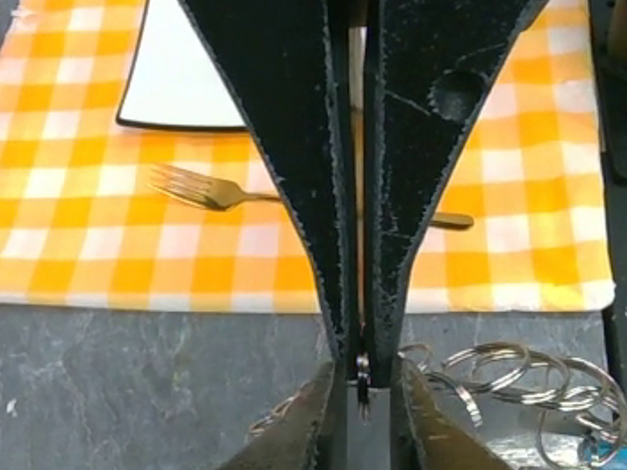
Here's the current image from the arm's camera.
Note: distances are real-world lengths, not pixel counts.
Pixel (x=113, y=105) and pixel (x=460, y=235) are 10.7 in apart.
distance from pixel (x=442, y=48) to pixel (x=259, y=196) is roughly 14.8 in
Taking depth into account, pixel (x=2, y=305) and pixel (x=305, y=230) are 15.5 in apart.
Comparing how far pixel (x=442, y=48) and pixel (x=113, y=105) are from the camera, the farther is pixel (x=113, y=105).
